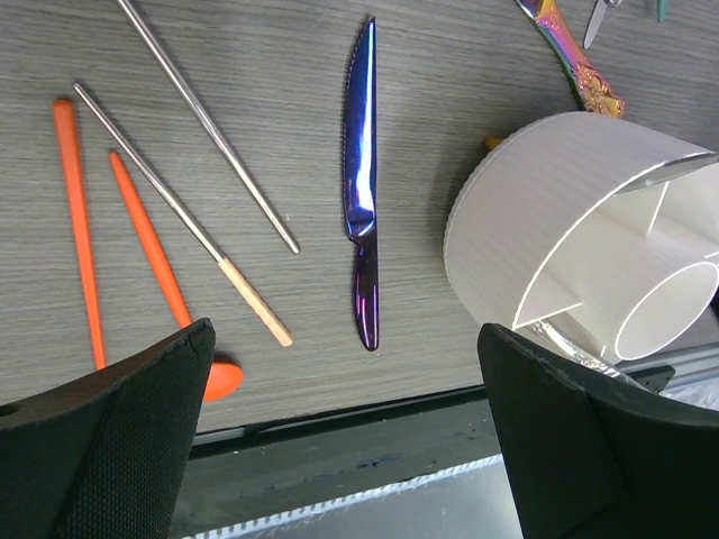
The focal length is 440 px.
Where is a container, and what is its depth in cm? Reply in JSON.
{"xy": [584, 236], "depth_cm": 22.9}
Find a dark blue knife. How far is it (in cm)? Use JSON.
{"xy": [362, 202], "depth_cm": 25.2}
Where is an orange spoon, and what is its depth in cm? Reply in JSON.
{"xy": [223, 376], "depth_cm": 28.3}
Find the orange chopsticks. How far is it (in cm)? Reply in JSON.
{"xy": [75, 225], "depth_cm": 20.5}
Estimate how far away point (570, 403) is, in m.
0.087
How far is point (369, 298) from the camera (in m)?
0.297
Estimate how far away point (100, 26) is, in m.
0.170
